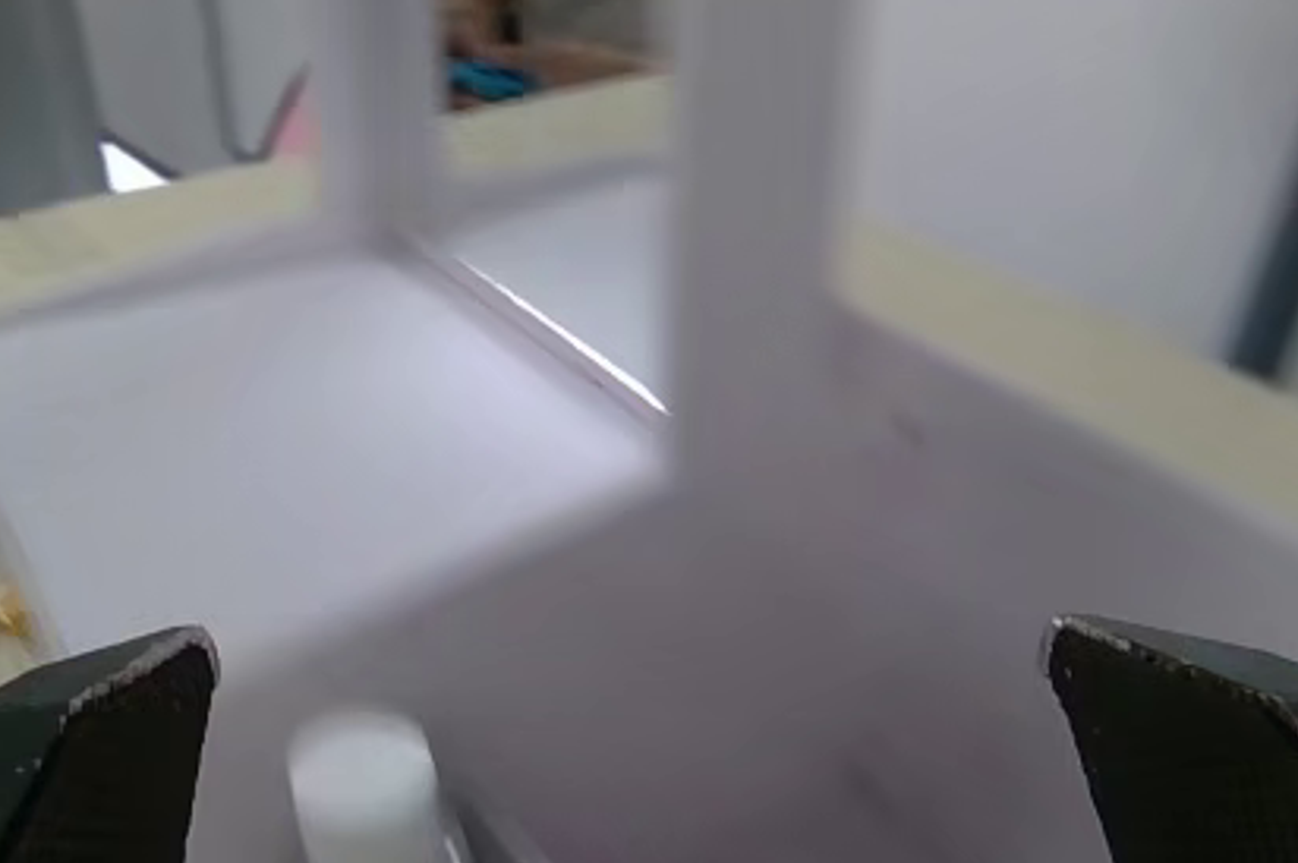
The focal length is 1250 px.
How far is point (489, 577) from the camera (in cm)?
21.6
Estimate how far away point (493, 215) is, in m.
0.331
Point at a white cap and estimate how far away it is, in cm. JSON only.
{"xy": [367, 782], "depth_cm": 19.3}
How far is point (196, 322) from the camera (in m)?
0.308
